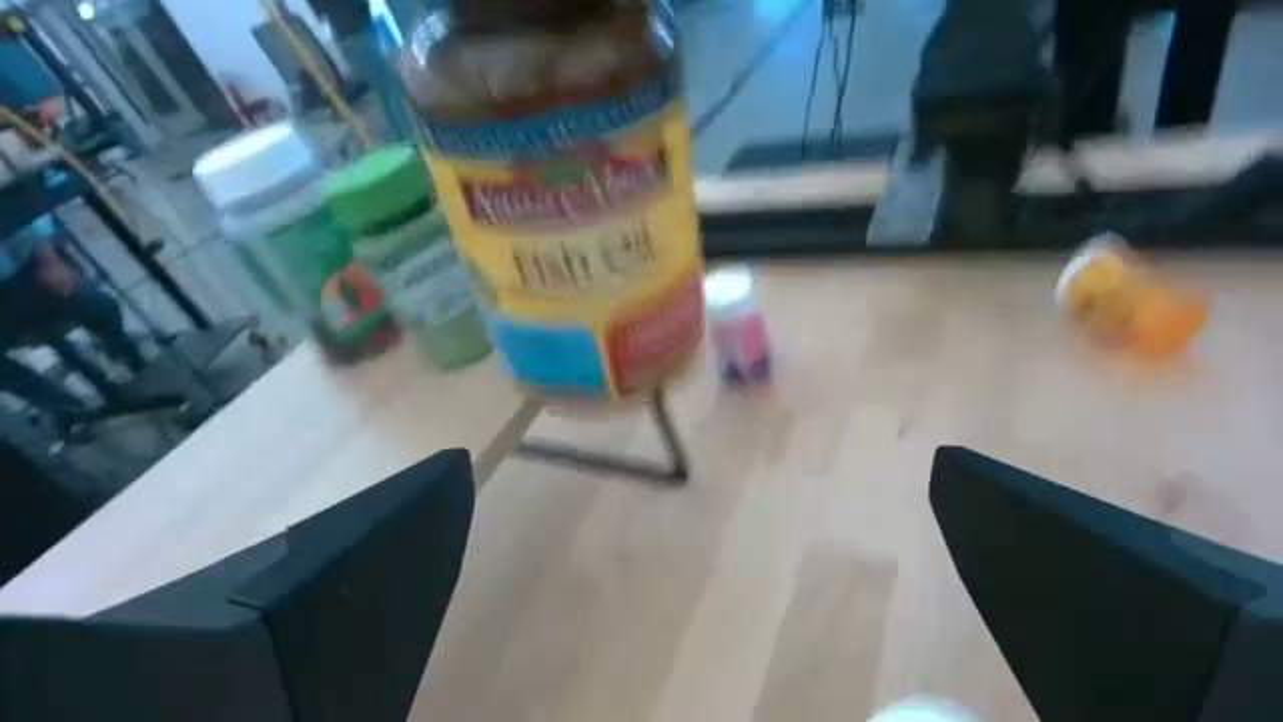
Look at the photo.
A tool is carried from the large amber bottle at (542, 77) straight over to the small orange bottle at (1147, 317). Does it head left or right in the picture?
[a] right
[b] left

[a] right

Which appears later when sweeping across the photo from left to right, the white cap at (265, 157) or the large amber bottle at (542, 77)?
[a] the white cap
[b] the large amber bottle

[b] the large amber bottle

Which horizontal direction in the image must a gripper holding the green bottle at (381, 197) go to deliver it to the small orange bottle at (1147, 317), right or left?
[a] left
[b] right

[b] right

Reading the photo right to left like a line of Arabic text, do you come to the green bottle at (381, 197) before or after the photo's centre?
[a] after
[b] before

[a] after

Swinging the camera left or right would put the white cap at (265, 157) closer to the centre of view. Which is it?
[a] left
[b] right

[a] left

